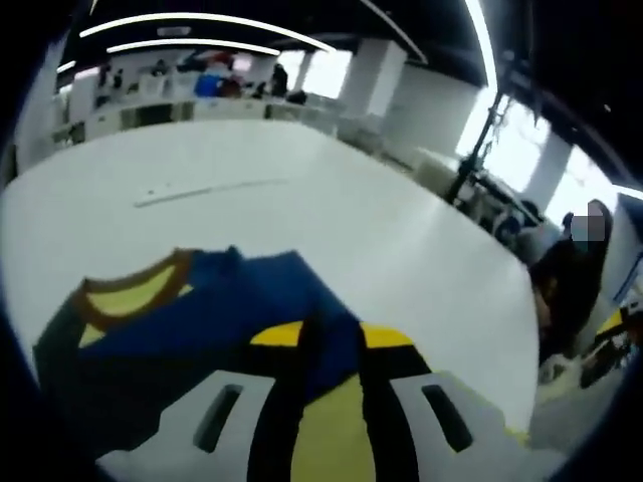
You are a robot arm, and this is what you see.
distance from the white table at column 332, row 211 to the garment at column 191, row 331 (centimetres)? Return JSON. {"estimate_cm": 26.6}
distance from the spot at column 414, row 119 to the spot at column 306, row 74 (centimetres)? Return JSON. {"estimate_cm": 289.4}
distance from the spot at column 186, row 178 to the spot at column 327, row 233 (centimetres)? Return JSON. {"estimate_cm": 26.0}
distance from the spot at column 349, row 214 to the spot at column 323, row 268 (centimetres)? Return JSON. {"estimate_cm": 14.1}
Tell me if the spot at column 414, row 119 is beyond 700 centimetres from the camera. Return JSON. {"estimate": false}
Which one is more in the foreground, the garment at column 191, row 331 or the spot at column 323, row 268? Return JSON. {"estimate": "garment at column 191, row 331"}
